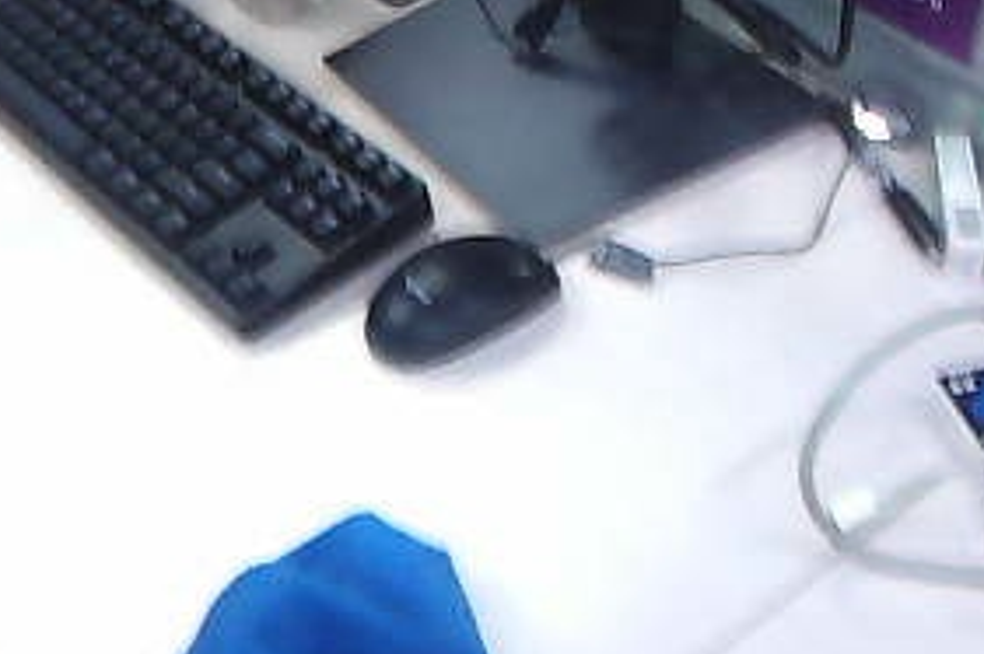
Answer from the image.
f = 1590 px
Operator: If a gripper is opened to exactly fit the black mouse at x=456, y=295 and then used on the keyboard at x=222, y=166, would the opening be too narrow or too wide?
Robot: too narrow
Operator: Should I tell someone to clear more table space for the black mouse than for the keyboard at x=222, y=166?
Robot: no
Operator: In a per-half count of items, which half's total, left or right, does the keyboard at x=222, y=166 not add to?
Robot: right
